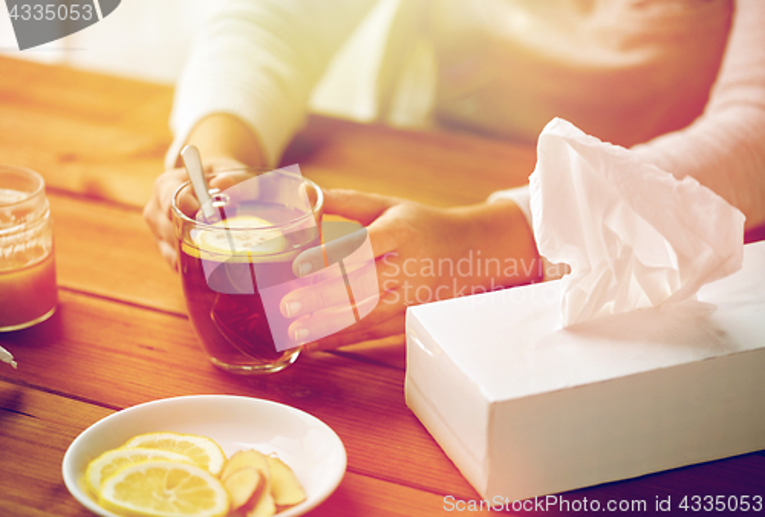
From where this photo was taken, how far away is the glass mug at (245, 262)? Report lengths in centimeters. Just the number.

56.9

What's the range from the camera to the lemon slice on plate at (121, 461)? Report lengths in centimeters. Just the number.

50.8

How far away from the viewer does the metal spoon sit? Report lengths in centimeters. Just the number.

61.7

Tell me how far into the scene the lemon slice in tea at (242, 237) sits, measured from the camera. Report lengths in centimeters. Just the number.

56.9

At what distance from the camera does the crumpled white tissue appear? Report lengths in centimeters. Just the number.

56.8

